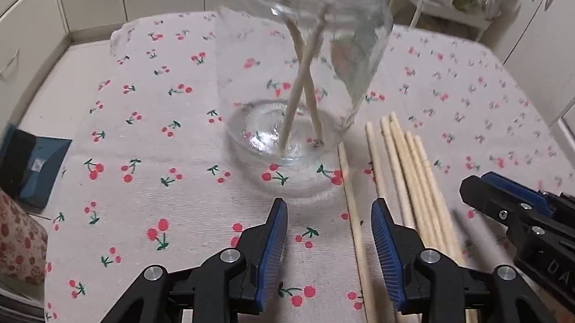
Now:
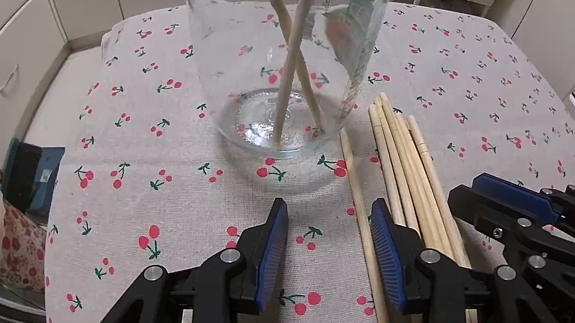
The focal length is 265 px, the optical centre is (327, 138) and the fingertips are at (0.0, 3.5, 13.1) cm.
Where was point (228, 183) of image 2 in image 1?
[235, 184]
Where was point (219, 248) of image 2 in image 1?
[223, 244]
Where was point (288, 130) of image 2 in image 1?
[291, 140]
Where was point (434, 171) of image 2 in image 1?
[433, 179]
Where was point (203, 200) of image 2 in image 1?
[211, 198]
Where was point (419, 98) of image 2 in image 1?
[410, 118]
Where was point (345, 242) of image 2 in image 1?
[339, 242]
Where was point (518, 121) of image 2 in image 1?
[502, 143]
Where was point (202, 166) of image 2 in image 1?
[211, 167]
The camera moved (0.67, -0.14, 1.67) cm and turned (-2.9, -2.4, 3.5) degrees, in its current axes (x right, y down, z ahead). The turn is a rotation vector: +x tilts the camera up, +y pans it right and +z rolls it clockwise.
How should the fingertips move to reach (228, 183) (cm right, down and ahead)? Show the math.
Match in image 1: (235, 184)
Lens distortion: small
Without the rotation = (235, 184) rotated by (2.9, 2.4, -3.5) degrees = (250, 175)
Disparity in x = 250 - 228 = 22 px
Pixels from centre = 250 - 327 = -77 px
Depth = (focal length * move right - pixels from centre * move ahead) / disparity = (265 * 0.67 - (-77) * 1.67) / 22 = (177.55 - (-128.59)) / 22 = 306.14 / 22 = 13.9 cm
Right of the camera ≈ -5.6 cm
Down from the camera ≈ 2.5 cm
Offset = (right, down, depth) - fingertips = (-5.6, 2.5, 13.9) - (0.0, 3.5, 13.1) = (-5.6, -1.0, 0.8) cm
Between the fingers? no
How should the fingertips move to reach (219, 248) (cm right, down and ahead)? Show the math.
Match in image 1: (223, 244)
Lens distortion: too large to triangulate
Depth ≈ 11.1 cm
Right of the camera ≈ -5.1 cm
Down from the camera ≈ 5.2 cm
Offset = (right, down, depth) - fingertips = (-5.1, 5.2, 11.1) - (0.0, 3.5, 13.1) = (-5.1, 1.7, -2.0) cm
Between the fingers? no
